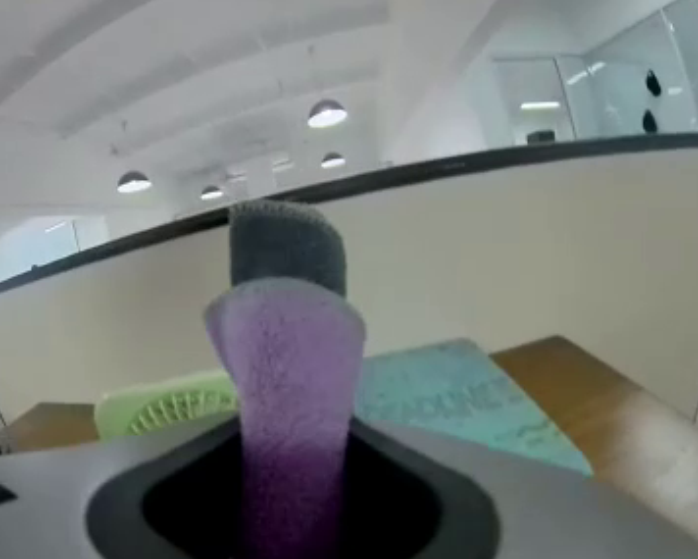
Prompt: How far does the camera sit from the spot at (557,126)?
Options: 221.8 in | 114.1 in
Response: 114.1 in

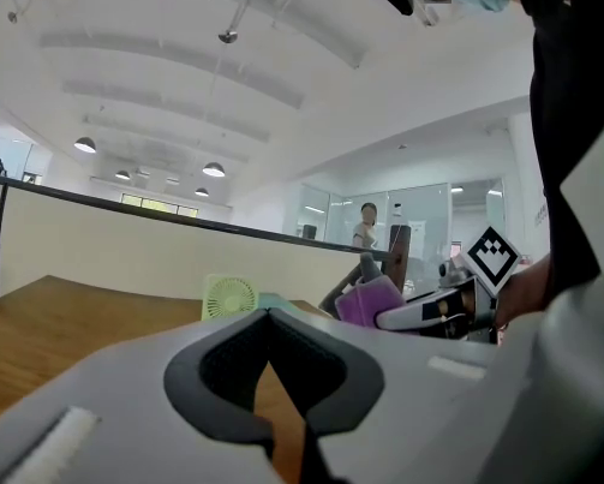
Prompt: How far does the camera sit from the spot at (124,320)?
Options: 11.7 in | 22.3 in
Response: 11.7 in

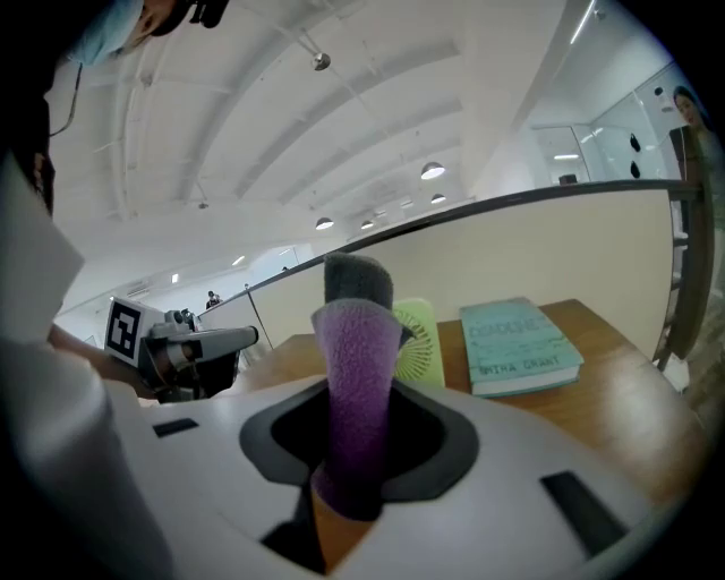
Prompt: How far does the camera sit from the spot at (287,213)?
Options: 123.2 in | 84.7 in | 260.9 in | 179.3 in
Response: 179.3 in

